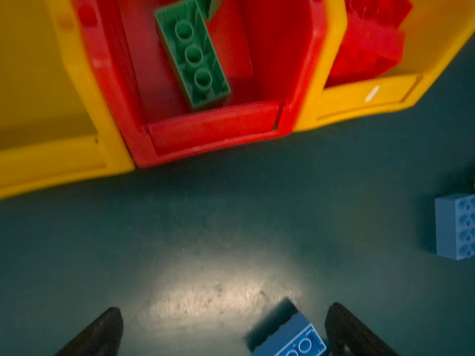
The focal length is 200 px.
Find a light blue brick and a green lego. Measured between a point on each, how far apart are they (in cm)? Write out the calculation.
Light blue brick: pixel (458, 208), depth ≈ 21.7 cm
Green lego: pixel (182, 29), depth ≈ 14.7 cm
Offset in the image plane ≈ 30.9 cm
Depth offset = 21.7 - 14.7 = 7.0 cm
Straight-line distance = √(offset in the image plane² + depth offset²) = √(30.9² + 7.0²) = 31.7 cm
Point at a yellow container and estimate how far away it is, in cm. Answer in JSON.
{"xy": [440, 25], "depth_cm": 14.2}
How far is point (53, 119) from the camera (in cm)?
15.4
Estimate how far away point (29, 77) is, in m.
0.149
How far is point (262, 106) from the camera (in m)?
0.130
